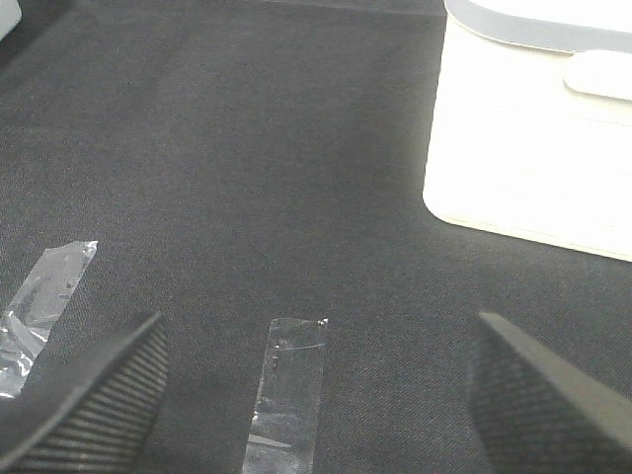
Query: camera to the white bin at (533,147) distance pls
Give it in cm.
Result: Approximately 36.3 cm
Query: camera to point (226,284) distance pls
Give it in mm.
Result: Approximately 408 mm
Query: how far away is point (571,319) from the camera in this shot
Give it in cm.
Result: Approximately 39.3 cm
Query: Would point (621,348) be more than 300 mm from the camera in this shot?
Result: Yes
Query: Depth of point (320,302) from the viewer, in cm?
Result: Approximately 39.8 cm
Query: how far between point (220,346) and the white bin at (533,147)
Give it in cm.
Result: Approximately 27.4 cm
